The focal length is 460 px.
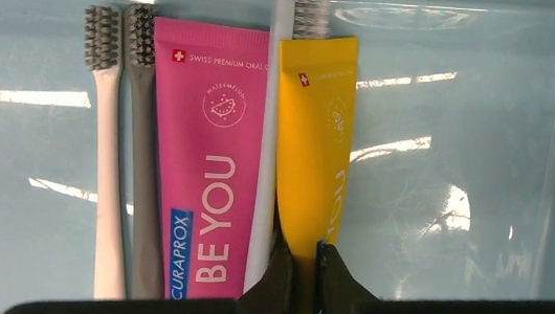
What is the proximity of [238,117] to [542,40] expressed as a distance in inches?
4.36

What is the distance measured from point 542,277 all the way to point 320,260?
0.108 metres

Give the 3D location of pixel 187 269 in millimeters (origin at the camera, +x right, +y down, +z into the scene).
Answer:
(-28, 35, 146)

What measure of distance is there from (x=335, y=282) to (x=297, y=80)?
0.170ft

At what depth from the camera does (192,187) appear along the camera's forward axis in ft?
0.467

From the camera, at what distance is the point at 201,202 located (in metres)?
0.143

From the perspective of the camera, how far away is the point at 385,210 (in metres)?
0.170

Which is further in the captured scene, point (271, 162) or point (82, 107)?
point (82, 107)

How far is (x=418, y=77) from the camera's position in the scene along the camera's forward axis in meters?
0.156

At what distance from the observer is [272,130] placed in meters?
0.138

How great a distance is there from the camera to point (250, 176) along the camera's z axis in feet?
0.468

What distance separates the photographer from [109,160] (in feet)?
0.527

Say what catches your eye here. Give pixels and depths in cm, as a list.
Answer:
- white toothbrush (108, 175): 16.2 cm
- pink tube (215, 164): 14.2 cm
- yellow tube (316, 143): 12.2 cm
- light-blue basket (492, 143): 16.3 cm

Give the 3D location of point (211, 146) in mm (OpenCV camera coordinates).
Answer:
(-20, -3, 141)

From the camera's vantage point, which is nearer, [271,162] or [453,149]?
[271,162]

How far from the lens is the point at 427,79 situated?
0.156m

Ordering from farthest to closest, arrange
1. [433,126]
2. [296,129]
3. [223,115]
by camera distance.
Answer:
1. [433,126]
2. [223,115]
3. [296,129]

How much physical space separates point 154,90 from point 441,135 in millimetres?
102
